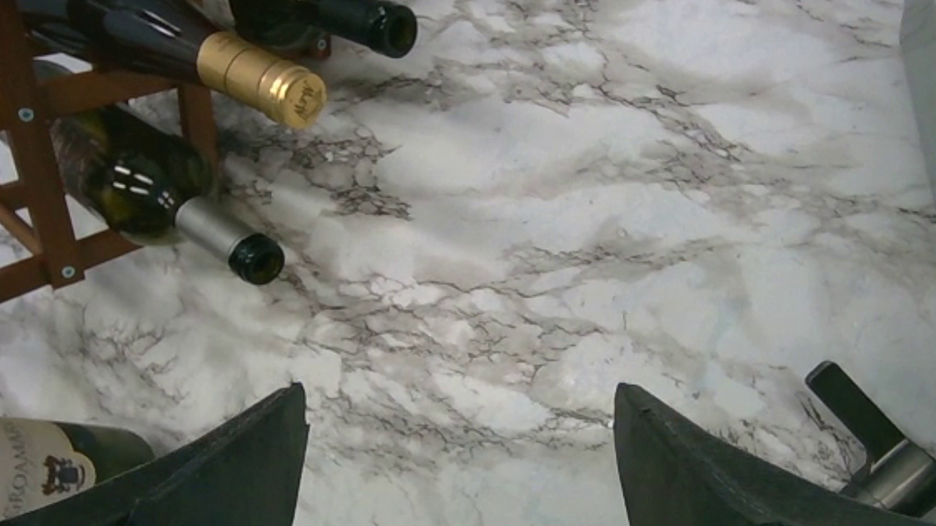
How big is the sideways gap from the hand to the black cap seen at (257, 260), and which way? It comes to 11.9 cm left.
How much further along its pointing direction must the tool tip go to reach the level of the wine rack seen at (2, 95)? About 23.5 cm.
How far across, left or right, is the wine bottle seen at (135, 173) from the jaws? Around 20.5 cm left.
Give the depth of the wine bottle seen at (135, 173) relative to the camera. Its depth is about 39.4 cm.
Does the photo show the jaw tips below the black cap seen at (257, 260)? Yes.
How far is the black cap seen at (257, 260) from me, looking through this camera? 36.3 cm from the camera.
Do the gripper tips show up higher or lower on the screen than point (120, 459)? The gripper tips are higher in the photo.
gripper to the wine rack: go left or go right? From what I can see, left.
